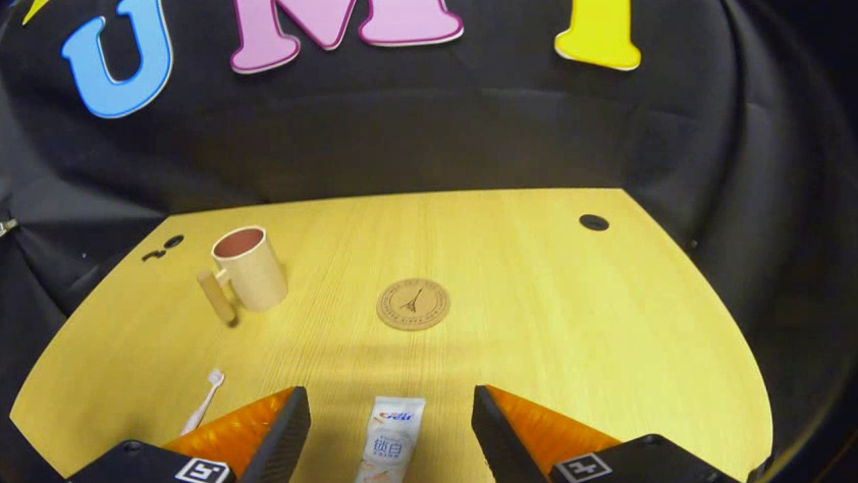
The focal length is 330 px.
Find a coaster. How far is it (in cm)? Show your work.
Position in the image: (413, 304)
Edge pixels: (377, 304), (448, 304)
Size in the image = 448 − 377 = 71 px
Actual size ≈ 8.7 cm
Depth = focal length × actual size ÷ size in the image = 330 × 8.7 ÷ 71 = 40.4 cm
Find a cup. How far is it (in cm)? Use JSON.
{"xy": [250, 268], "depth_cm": 37.9}
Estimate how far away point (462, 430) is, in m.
0.24
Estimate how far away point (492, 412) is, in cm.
11.5
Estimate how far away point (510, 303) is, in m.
0.37
